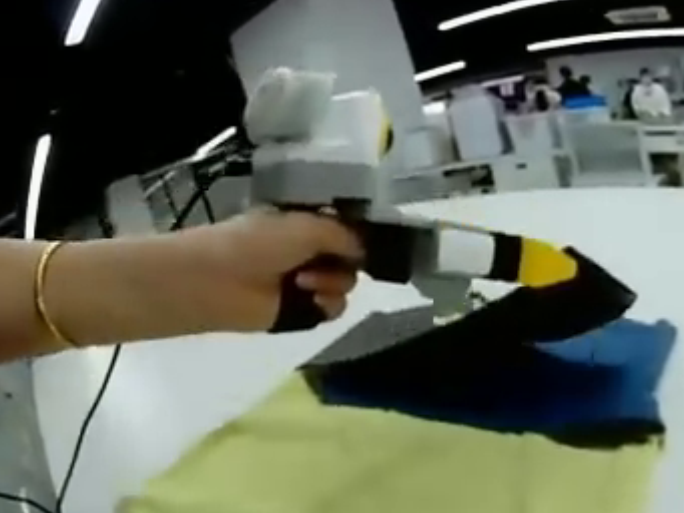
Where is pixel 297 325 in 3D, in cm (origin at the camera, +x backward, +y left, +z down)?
(-22.8, 2.4, 3.7)

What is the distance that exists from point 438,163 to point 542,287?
268.0 cm

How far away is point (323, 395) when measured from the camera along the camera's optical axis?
0.367m

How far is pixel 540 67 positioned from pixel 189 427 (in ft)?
21.989

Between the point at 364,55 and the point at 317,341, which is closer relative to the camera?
the point at 317,341

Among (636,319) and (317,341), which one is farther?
(317,341)

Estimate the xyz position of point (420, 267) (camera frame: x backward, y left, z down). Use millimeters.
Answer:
(-207, -38, 5)

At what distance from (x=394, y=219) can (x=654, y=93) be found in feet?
19.980

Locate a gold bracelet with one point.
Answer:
(39,291)

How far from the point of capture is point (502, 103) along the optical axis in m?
2.538

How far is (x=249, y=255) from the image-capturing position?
0.664ft

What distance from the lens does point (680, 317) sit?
1.009 ft

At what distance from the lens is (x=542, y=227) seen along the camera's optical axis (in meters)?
0.702

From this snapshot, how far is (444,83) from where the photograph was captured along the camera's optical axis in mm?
5697

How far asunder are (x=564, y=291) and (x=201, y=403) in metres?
0.402

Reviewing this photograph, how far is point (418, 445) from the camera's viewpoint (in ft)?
0.872

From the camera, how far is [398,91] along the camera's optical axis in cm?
343.4

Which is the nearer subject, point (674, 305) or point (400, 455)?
point (400, 455)
